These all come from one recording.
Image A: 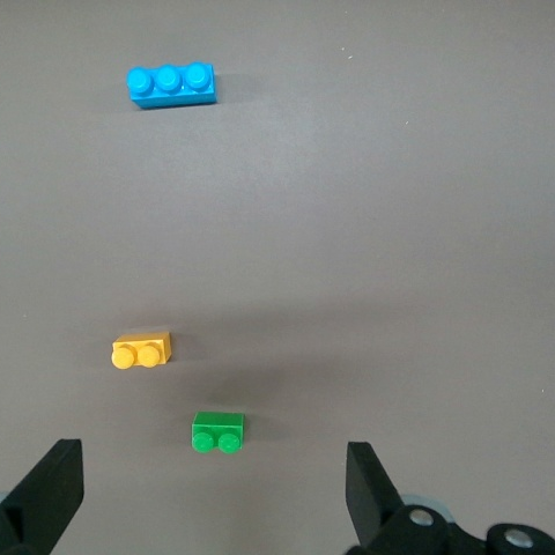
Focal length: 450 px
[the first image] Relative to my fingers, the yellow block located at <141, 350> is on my left.
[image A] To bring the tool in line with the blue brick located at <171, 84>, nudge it left.
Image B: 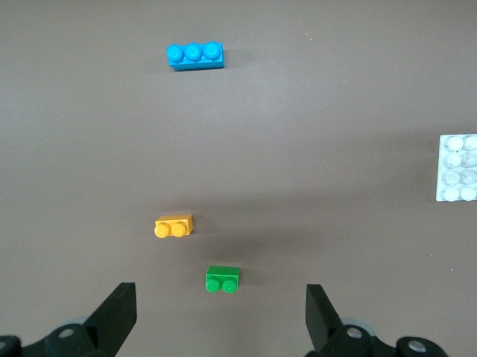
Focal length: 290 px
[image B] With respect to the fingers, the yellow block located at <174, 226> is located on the left.
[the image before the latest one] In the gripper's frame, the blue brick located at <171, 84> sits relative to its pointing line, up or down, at 9.8 inches up.
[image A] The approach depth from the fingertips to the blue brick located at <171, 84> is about 13.5 inches.
